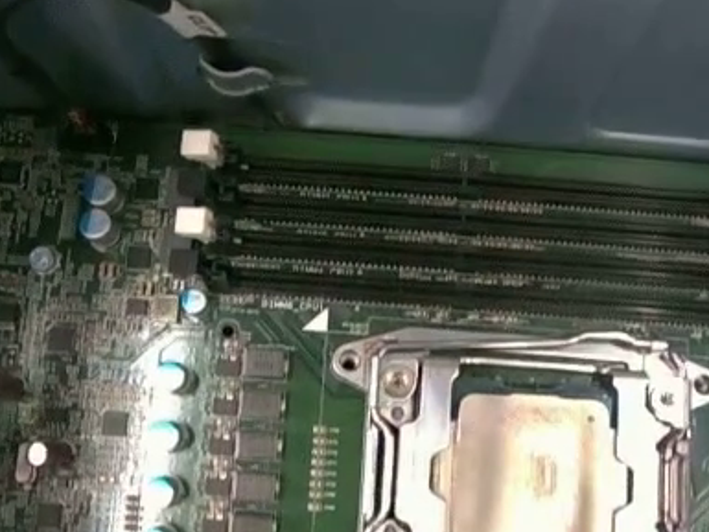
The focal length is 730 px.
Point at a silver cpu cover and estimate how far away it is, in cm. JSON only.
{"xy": [525, 490], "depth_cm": 18.0}
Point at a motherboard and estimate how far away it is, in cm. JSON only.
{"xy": [623, 404], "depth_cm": 18.5}
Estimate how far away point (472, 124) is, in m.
0.20
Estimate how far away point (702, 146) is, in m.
0.20
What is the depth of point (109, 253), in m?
0.19
